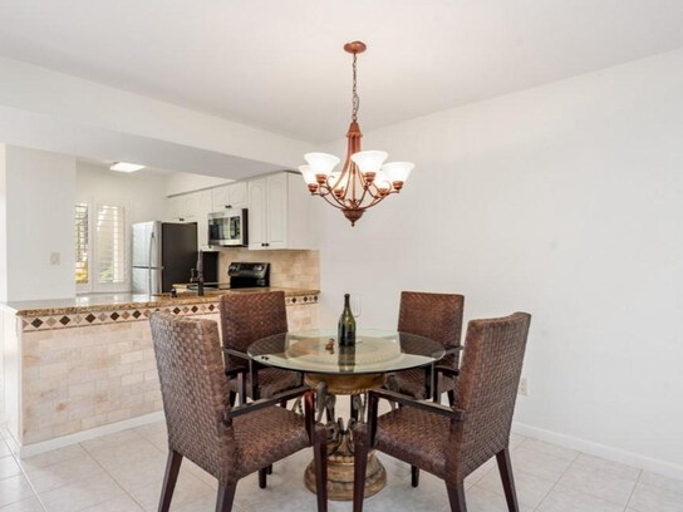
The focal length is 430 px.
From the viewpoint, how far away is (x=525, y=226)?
9.46 ft

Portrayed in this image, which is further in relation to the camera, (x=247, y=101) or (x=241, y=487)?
(x=247, y=101)

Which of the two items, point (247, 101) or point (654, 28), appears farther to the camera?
point (247, 101)

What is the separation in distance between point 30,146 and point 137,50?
1.46 m

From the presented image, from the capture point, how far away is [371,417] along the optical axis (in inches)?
74.7

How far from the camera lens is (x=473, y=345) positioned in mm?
1588

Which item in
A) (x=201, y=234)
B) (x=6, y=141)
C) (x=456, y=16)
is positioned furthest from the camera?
(x=201, y=234)

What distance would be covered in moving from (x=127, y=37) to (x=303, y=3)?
0.97 m

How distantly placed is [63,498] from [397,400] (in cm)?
177

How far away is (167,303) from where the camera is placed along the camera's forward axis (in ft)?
10.5

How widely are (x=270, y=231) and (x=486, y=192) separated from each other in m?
2.15

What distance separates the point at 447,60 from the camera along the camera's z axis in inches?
97.3

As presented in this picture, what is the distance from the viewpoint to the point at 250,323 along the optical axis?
287 centimetres

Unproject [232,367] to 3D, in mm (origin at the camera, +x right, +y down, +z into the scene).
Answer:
(-678, 697, 2685)

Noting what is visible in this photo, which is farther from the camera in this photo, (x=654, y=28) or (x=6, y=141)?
(x=6, y=141)

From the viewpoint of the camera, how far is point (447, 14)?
2.00 m

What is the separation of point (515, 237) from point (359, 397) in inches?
60.1

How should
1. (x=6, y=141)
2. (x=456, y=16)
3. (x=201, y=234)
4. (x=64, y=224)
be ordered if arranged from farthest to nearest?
(x=201, y=234)
(x=64, y=224)
(x=6, y=141)
(x=456, y=16)

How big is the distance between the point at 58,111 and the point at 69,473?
211 centimetres

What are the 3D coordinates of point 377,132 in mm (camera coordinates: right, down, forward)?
(319, -1091, 3774)

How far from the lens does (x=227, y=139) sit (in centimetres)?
350

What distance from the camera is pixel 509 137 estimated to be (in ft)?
9.72

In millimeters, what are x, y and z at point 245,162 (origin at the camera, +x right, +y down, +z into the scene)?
(-839, -819, 3774)
